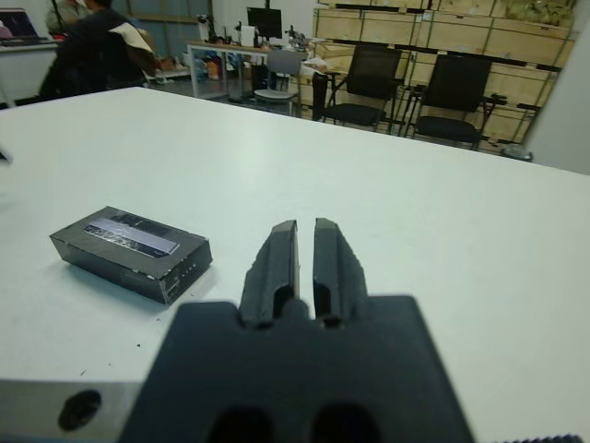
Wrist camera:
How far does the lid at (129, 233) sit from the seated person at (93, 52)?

2312 mm

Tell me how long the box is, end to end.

124 mm

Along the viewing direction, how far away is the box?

198 mm

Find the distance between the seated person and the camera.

1757 mm

